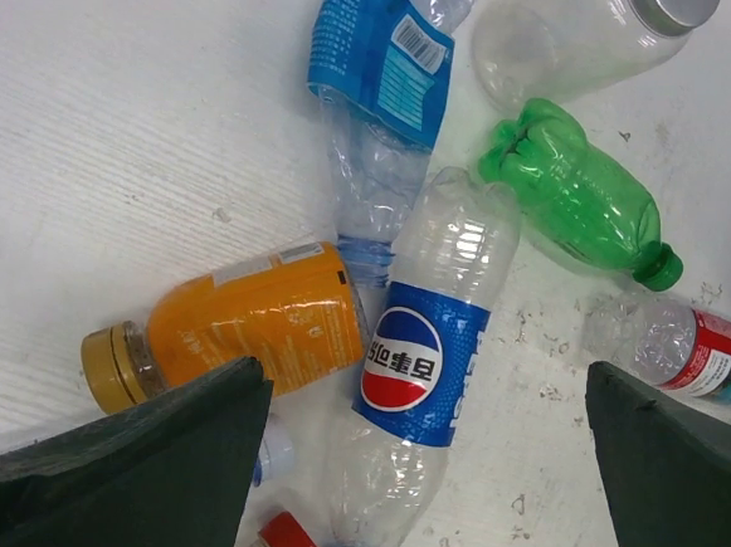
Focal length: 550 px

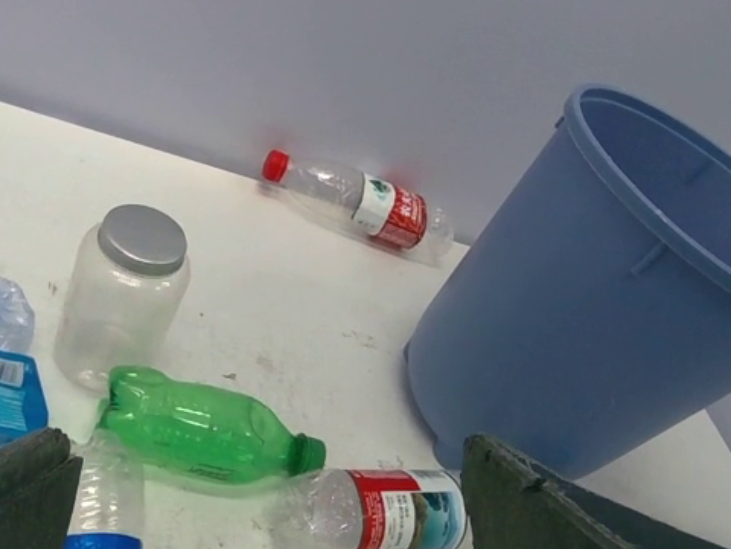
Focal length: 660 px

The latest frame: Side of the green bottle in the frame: left.
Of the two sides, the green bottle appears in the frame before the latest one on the right.
